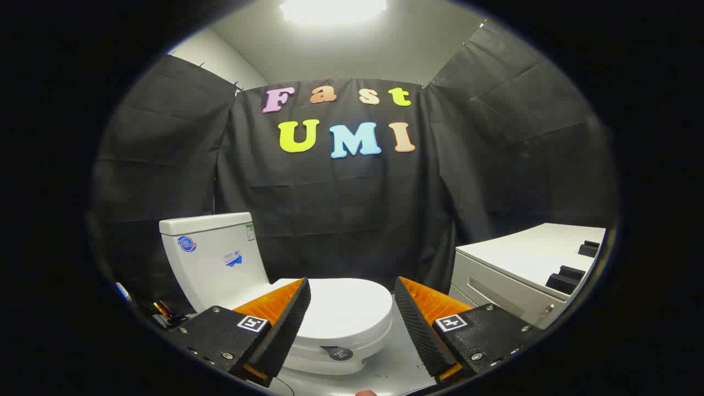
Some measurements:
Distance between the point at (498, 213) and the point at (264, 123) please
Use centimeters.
182.3
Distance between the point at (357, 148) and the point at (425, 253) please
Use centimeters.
100.3
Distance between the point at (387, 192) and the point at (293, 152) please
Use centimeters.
76.1
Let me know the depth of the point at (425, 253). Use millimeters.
1185
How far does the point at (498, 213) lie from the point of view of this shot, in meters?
0.767
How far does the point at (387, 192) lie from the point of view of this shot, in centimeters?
121.3
